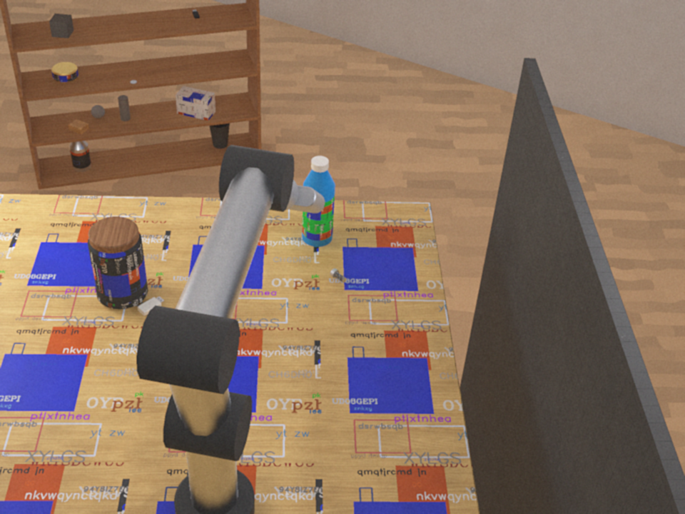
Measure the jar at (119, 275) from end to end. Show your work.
Real span: about 15.4 cm
Edge pixels: (111, 217), (124, 308)
Span in the image = sqrt((124 - 111)^2 + (308 - 217)^2) = 92 px
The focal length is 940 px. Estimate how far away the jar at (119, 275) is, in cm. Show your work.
Distance from the camera = focal length * real span / span in the image = 940 * 15.4 / 92 = 157.3 cm
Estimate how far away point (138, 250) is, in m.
1.525
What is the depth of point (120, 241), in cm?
150.0
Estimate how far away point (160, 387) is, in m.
1.461
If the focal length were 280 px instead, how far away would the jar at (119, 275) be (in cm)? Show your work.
Distance from the camera = focal length * real span / span in the image = 280 * 15.4 / 92 = 46.9 cm
